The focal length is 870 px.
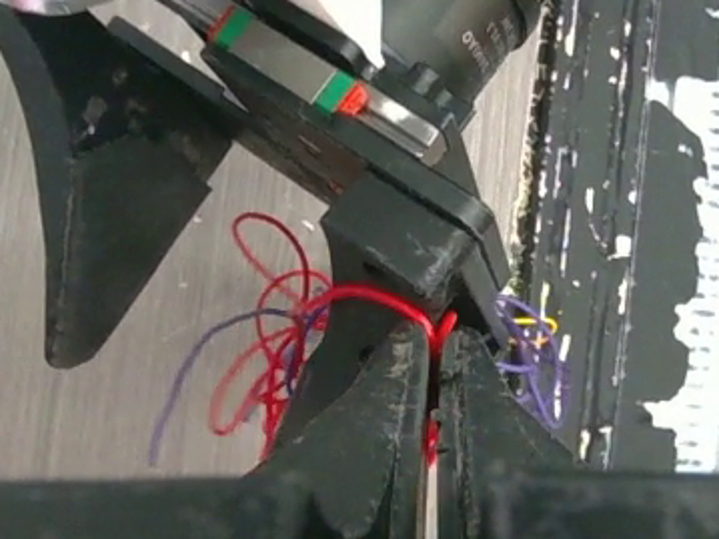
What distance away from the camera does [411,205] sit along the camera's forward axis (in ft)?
0.468

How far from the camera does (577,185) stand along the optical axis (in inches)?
19.40

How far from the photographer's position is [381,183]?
144 mm

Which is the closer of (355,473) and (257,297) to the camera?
(355,473)

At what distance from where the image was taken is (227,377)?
0.467m

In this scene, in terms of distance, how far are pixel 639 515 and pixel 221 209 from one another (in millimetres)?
443

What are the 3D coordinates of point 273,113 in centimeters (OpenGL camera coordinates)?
(-1.5, 2.9, -15.8)

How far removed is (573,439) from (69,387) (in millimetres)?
275

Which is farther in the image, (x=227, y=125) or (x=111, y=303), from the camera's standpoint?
(x=111, y=303)

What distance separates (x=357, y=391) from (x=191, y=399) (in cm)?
37.0

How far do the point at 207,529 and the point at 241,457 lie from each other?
44.7 centimetres

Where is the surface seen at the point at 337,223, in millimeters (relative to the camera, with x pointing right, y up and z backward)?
(-3, 8, -143)

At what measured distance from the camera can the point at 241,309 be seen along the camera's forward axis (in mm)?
468

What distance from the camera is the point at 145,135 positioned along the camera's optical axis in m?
0.218

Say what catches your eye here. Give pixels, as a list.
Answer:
- red cable (363, 293)

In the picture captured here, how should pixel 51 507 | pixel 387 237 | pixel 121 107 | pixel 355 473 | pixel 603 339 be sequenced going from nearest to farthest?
pixel 51 507, pixel 355 473, pixel 387 237, pixel 121 107, pixel 603 339

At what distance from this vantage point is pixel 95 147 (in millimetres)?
204

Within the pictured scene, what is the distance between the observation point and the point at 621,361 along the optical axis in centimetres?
49.5
